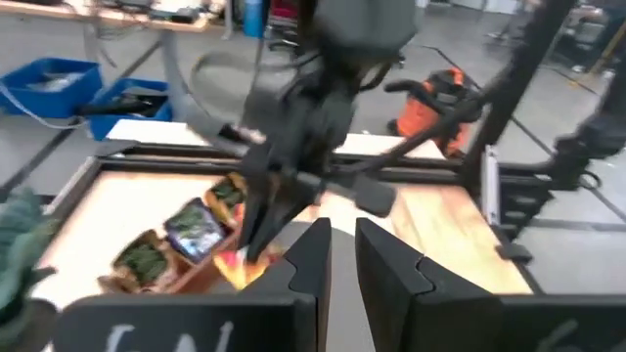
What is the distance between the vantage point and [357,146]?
743 millimetres

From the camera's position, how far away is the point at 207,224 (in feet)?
1.402

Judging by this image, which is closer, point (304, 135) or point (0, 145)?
point (304, 135)

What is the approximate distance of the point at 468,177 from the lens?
26.06 inches

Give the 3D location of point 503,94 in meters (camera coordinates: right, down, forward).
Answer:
(0.325, -0.146, 0.544)

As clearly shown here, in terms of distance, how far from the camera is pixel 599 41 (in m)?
3.943

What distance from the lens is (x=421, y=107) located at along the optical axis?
6.786 feet

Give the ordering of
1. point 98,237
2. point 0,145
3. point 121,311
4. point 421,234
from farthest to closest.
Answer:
point 0,145 → point 421,234 → point 98,237 → point 121,311

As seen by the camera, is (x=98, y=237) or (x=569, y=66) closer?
(x=98, y=237)

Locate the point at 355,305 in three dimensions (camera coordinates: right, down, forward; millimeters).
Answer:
(55, 173, 432)

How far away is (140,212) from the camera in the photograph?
0.515m

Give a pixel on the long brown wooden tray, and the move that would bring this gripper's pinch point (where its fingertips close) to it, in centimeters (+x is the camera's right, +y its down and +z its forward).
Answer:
(172, 256), offset (-18.4, 7.6, 27.3)

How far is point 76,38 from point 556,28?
369.2 cm

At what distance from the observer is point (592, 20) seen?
397.8 centimetres

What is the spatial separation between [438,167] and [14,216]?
684 millimetres

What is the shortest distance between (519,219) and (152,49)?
3.650 meters

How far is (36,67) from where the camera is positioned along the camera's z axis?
2.283 meters

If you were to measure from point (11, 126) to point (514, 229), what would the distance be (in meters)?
2.764
